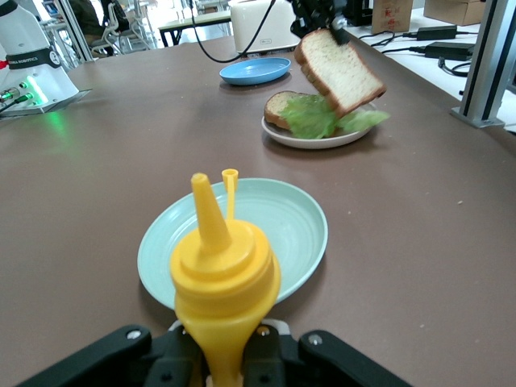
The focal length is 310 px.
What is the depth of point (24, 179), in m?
0.56
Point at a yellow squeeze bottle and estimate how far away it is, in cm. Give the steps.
Pixel: (224, 266)
Opposite edges: (171, 270), (276, 297)
Size in pixels = sqrt((276 - 171)**2 + (297 - 270)**2) = 108 px
Real size ~ 3.9 cm
Distance = focal length * real size / size in pixels = 310 * 3.9 / 108 = 11.2 cm
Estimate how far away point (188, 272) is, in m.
0.10
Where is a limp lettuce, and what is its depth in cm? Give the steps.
Pixel: (310, 118)
Opposite edges: (285, 118), (385, 112)
Size in pixels = sqrt((385 - 285)**2 + (118 - 112)**2) = 100 px
Real size ~ 16.0 cm
Distance = focal length * real size / size in pixels = 310 * 16.0 / 100 = 49.6 cm
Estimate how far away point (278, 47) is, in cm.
107.8
